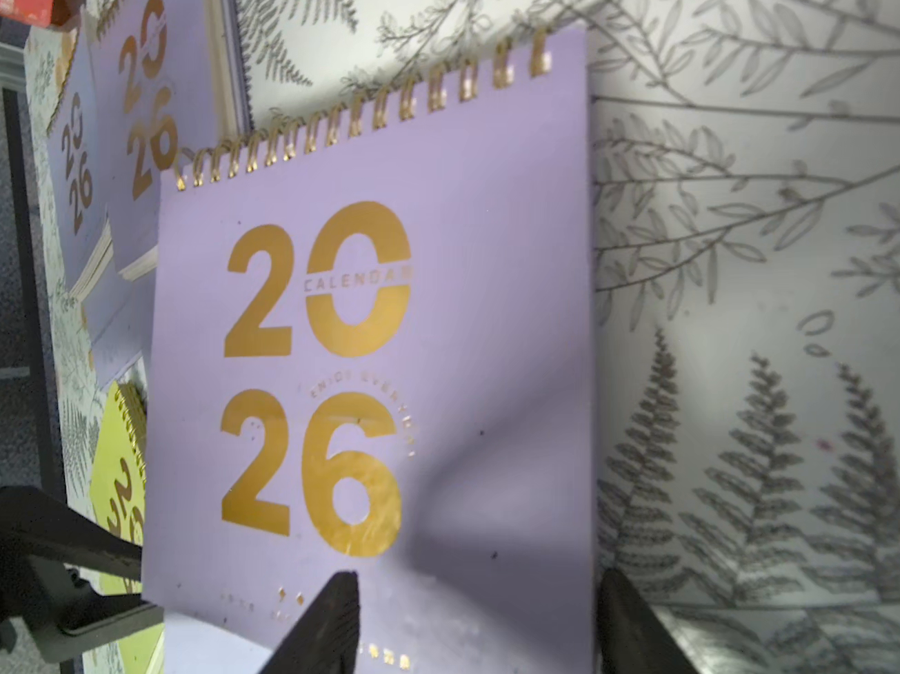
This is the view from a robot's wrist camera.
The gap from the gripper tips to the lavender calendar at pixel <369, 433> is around 4 cm.
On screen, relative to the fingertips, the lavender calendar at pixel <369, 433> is higher.
